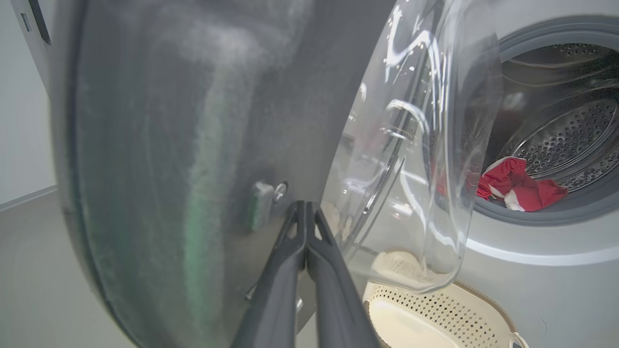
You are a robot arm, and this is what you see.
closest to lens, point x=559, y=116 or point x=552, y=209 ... point x=552, y=209
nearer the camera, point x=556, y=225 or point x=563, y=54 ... point x=556, y=225
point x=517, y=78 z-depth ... 53.8 cm
